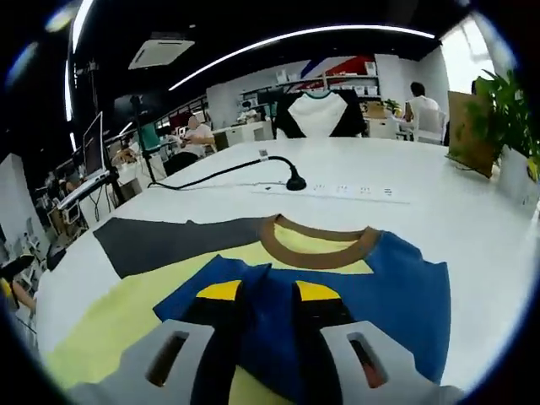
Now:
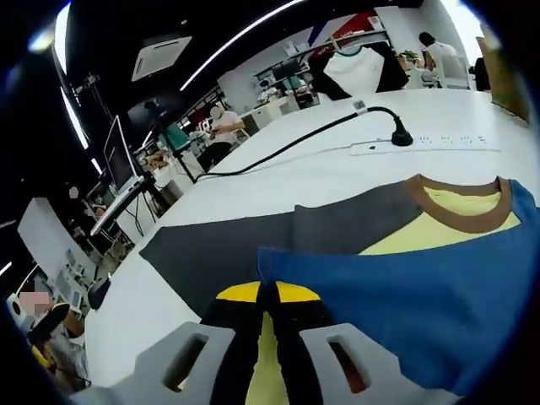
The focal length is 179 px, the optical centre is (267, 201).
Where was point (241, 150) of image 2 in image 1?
[191, 168]
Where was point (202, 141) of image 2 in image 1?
[172, 147]
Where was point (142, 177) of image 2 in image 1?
[108, 172]
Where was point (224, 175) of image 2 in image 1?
[168, 187]
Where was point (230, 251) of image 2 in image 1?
[146, 240]
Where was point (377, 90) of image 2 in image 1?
[331, 135]
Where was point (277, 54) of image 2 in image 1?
[268, 78]
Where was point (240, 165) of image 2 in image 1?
[180, 182]
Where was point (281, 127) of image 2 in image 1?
[230, 155]
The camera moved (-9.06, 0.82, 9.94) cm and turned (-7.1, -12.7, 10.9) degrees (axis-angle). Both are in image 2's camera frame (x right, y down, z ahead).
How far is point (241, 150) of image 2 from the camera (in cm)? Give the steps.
In image 1: (191, 168)
Lens distortion: too large to triangulate
Depth by eye ≈ 58.5 cm
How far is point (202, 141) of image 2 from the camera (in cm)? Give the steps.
In image 1: (172, 147)
Lens distortion: too large to triangulate
Depth by eye ≈ 215.2 cm
